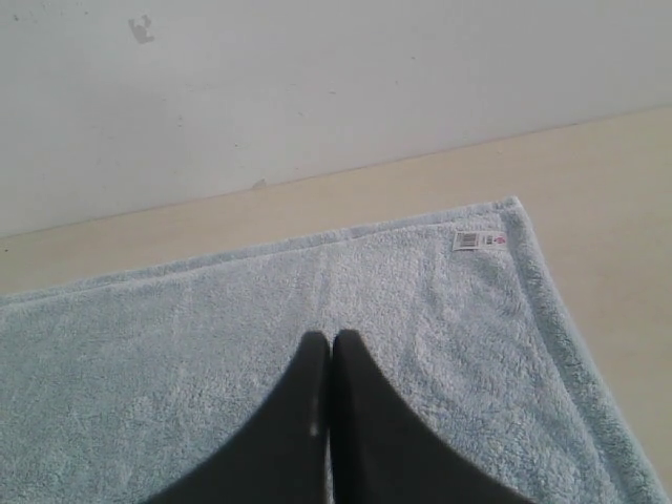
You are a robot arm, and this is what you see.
Q: what is distance of the towel at pixel (210, 336) to the camera
A: 461 mm.
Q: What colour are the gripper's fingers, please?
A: Black
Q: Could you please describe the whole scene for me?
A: A greyish-blue towel is spread out flat on a light wooden-looking surface, with a small label near one of its corners. Behind it is a plain, pale wall with a few marks on it. Dark, pointed gripper fingers reach into view from the bottom of the picture.
Q: Depth to the tag at pixel (479, 240), please.
A: 478 mm.
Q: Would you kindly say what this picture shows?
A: It shows a towel laid flat on a pale surface beside a wall, with a dark gripper in the foreground.
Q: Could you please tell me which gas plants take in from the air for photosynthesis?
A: Carbon dioxide
